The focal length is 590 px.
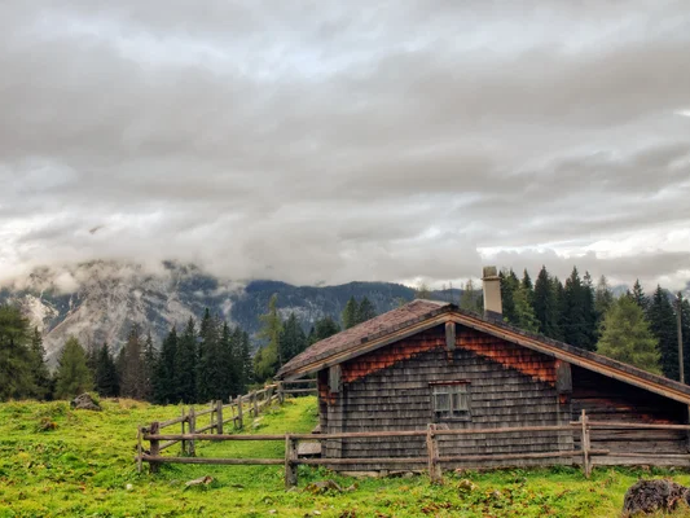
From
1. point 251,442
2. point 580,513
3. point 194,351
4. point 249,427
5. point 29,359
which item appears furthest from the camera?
point 194,351

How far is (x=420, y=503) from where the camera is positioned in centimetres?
1280

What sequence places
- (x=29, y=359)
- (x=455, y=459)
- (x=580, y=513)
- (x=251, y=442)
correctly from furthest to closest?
(x=29, y=359) → (x=251, y=442) → (x=455, y=459) → (x=580, y=513)

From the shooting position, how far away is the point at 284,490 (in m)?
14.6

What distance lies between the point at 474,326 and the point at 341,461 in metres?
5.57

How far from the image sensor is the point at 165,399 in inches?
2902

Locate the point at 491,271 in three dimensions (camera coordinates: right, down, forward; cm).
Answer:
(526, 45, 2112)

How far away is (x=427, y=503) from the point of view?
1273cm

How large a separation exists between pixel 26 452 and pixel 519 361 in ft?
49.2

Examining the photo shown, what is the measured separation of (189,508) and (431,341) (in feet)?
27.3

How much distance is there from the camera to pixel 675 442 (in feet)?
56.7

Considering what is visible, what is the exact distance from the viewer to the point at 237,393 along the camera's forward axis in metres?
75.6

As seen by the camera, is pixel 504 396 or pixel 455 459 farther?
pixel 504 396

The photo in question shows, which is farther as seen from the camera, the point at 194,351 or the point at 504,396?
the point at 194,351

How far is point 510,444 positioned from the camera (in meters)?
17.3

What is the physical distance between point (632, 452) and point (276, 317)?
6361 centimetres

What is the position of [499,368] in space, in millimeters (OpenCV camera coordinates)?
(4615, 3282, 17584)

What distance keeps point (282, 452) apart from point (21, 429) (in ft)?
34.7

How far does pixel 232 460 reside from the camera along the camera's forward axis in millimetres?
15614

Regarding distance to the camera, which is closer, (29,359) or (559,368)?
(559,368)

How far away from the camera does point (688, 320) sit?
74.8 metres

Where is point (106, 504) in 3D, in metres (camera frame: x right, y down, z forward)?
(-5.27, 5.43, 13.10)

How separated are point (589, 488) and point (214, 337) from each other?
220 ft
